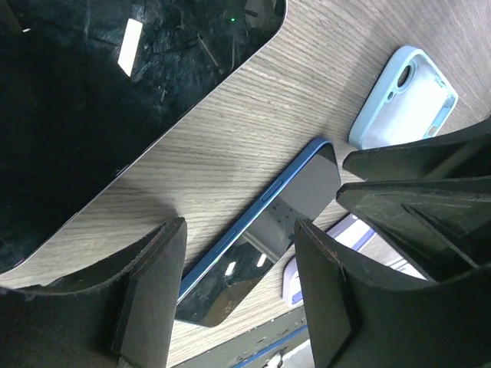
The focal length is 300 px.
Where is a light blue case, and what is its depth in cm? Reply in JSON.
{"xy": [406, 109], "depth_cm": 25.0}
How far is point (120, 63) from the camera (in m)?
0.09
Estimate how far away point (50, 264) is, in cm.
11.9
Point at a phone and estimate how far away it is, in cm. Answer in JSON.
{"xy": [225, 275], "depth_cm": 19.8}
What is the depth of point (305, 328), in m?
0.42
